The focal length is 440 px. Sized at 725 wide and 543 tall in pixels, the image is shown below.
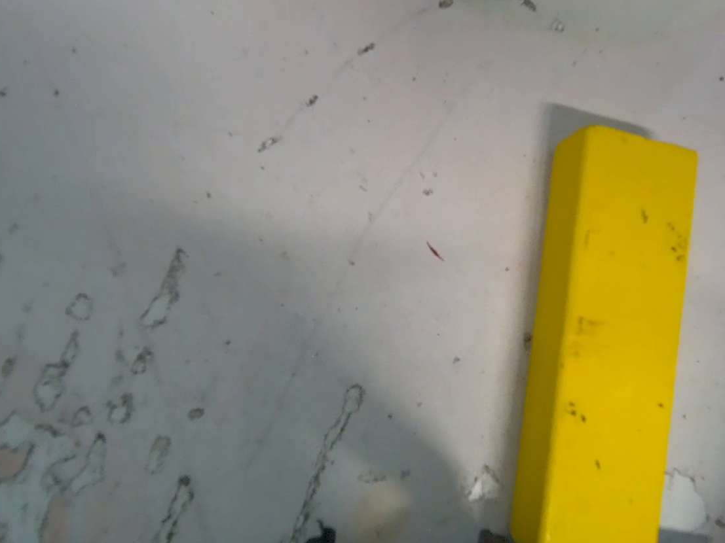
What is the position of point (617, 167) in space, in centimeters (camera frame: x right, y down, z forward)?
(5.6, -2.1, 9.0)

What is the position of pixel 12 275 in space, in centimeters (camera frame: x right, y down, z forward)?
(-6.7, 0.1, 9.4)

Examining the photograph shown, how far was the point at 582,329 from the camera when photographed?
88mm

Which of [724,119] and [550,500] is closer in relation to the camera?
[550,500]

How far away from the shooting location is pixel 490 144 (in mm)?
102

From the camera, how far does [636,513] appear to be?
0.088 m

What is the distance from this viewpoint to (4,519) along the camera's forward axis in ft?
0.302

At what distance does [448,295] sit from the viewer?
0.328 feet

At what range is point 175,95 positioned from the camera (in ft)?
0.317

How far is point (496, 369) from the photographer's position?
0.100m

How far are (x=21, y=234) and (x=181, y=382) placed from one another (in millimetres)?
40

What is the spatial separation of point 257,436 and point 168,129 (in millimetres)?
63

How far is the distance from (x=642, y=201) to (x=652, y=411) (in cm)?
4.3

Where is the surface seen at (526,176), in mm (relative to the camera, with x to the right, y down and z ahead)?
(40, -21, 102)

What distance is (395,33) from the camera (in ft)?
0.331

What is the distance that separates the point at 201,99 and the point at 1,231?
0.045 meters

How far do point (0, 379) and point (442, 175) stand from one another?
97 mm

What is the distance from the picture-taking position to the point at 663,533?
0.103m

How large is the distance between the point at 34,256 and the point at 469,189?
3.55 inches
